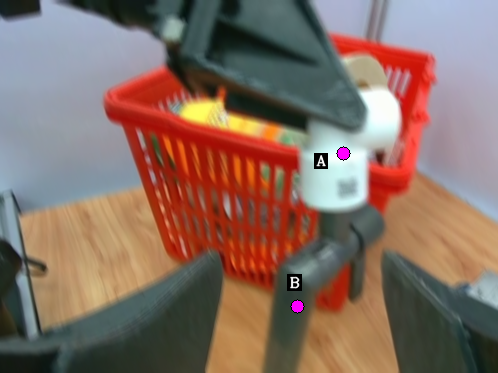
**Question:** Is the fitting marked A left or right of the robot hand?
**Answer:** right

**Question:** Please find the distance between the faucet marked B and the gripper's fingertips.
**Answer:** 6.0 cm

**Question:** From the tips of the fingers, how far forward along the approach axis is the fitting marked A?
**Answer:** 6.4 cm

